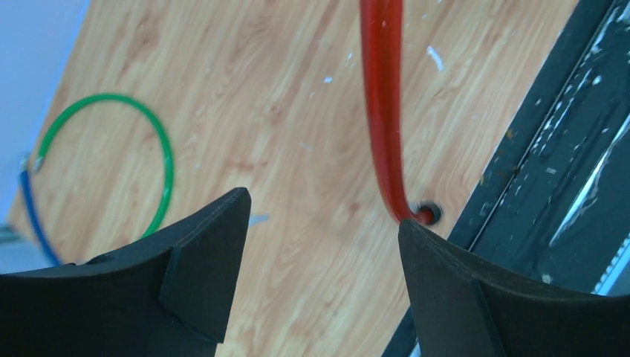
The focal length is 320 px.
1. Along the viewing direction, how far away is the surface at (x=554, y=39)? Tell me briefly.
I'd estimate 35.1 cm.
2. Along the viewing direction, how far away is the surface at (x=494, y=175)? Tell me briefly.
I'd estimate 36.6 cm.
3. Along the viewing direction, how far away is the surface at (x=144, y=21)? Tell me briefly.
I'd estimate 52.5 cm.
